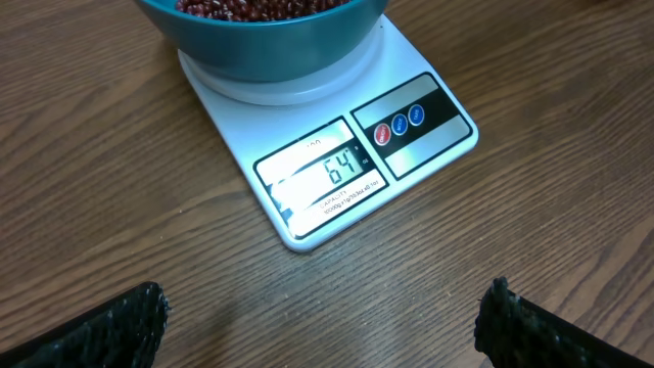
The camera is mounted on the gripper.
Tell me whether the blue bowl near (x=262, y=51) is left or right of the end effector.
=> left
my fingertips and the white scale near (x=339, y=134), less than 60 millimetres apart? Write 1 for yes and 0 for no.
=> 0
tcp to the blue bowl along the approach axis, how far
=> 100 millimetres
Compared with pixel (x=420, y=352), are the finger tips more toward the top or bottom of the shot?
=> top
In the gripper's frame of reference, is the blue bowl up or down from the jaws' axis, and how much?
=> up: 60 millimetres
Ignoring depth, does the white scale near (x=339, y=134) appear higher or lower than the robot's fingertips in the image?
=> higher
